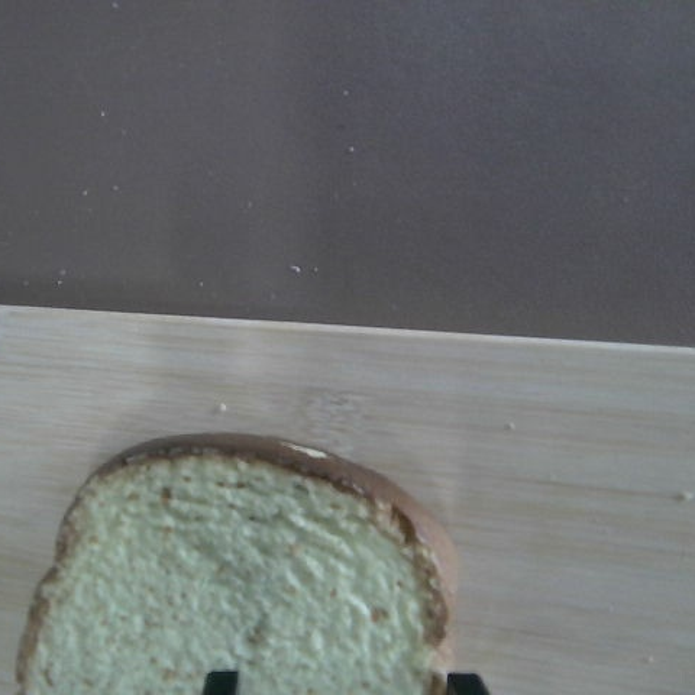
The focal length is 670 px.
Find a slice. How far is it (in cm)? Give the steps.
Location: (262, 558)
Opposite edges: (54, 564), (453, 564)
Size in the image = 453 - 54 = 399 px
Physical size ~ 10.5 cm
Distance from the camera = focal length * physical size / size in the image = 670 * 10.5 / 399 = 17.6 cm
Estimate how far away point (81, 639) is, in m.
0.178
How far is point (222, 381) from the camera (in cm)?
19.0
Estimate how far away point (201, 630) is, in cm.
16.9
